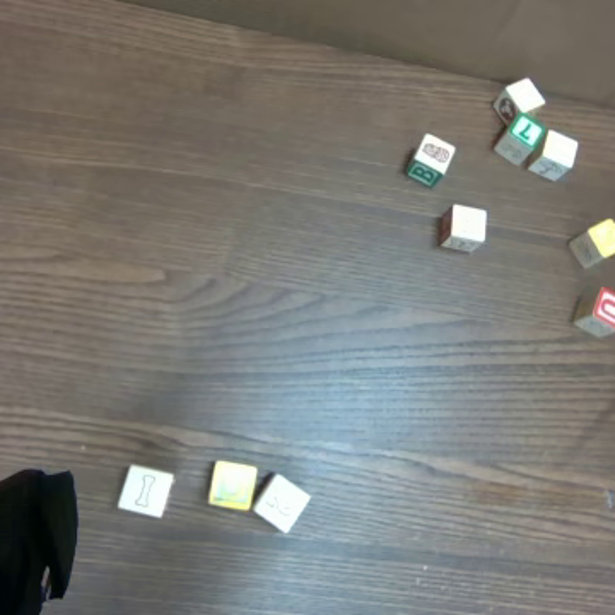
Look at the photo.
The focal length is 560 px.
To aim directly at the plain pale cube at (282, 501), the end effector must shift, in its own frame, down.
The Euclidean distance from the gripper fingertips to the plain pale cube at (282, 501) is 32 cm.
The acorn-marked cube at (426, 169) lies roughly 44 cm from the fingertips.
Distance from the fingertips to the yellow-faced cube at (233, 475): 31 cm.
